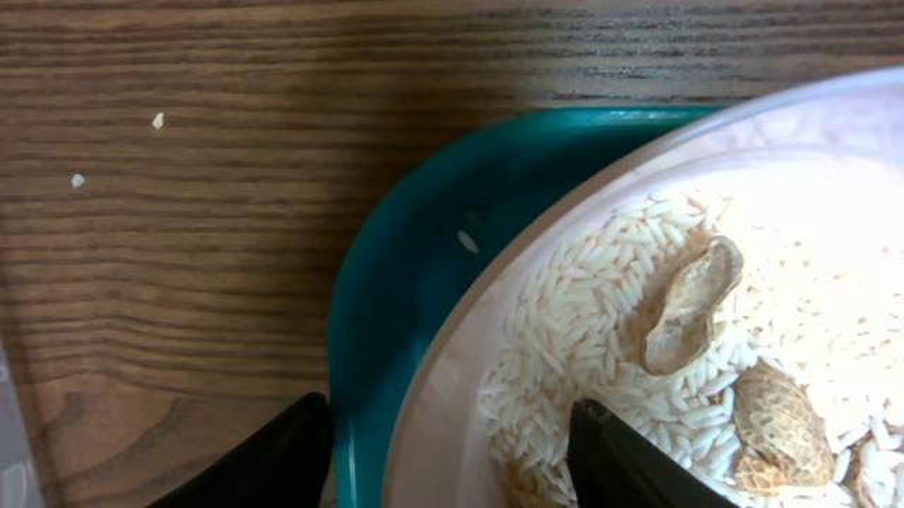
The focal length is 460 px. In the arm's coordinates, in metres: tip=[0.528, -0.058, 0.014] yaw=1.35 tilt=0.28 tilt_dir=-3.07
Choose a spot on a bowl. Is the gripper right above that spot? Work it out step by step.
Bowl: pixel (777, 148)
Spot straight below the gripper: (449, 417)
Offset right in the image ≈ 0.057 m
Offset up in the image ≈ 0.055 m
Image right, in the arm's axes = (cos(yaw), sin(yaw)) = (cos(1.35), sin(1.35)) = (0.219, 0.976)
Image up, in the arm's axes = (-sin(yaw), cos(yaw)) = (-0.976, 0.219)
Move = offset right × image right + offset up × image up = 0.057 × (0.219, 0.976) + 0.055 × (-0.976, 0.219) = (-0.041, 0.068) m
New position = tip + move = (0.528, -0.058) + (-0.041, 0.068) = (0.487, 0.010) m
Length of the move = √((-0.041)² + 0.068²) = 0.079 m
Lined up (within 0.02 m)? 0.079 ≥ 0.02, so no
